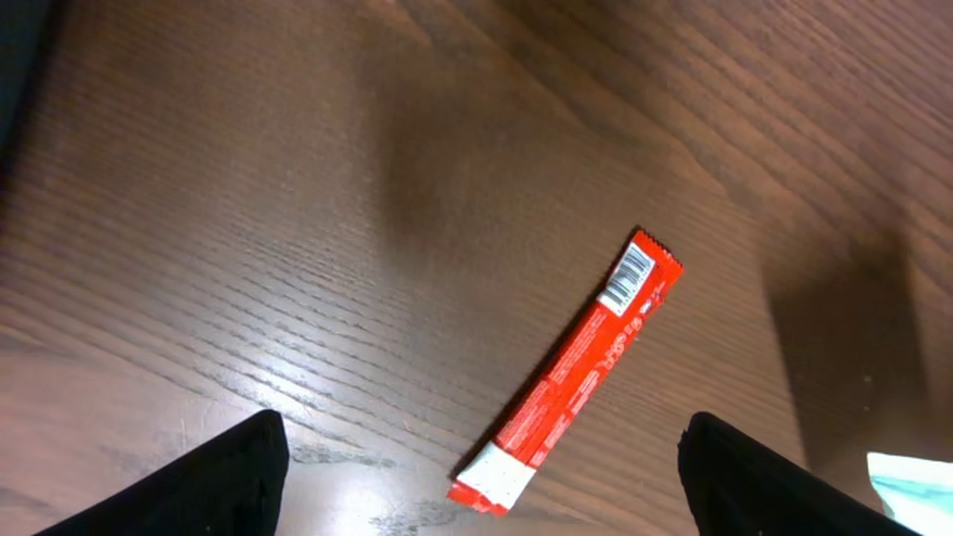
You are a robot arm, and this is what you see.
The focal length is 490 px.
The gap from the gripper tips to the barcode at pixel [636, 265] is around 15.8cm.
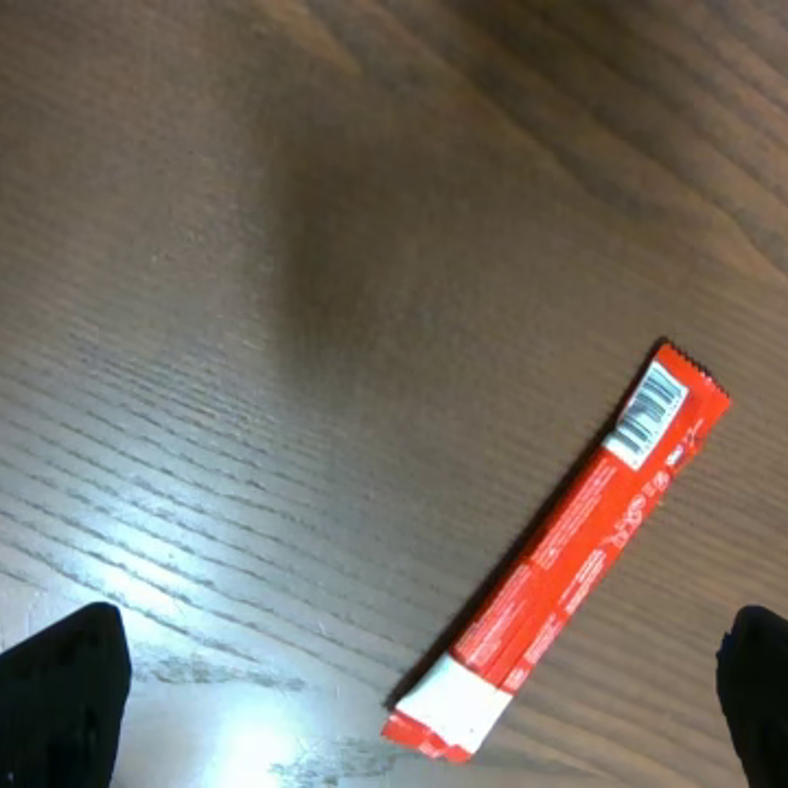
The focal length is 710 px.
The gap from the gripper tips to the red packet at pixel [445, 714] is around 15.3cm.
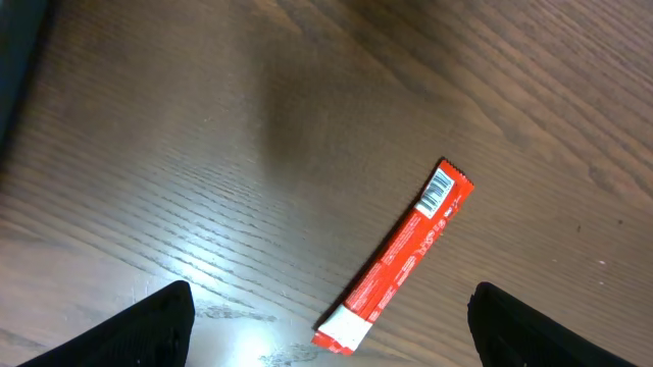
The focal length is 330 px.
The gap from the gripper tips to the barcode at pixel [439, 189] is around 15.9cm.
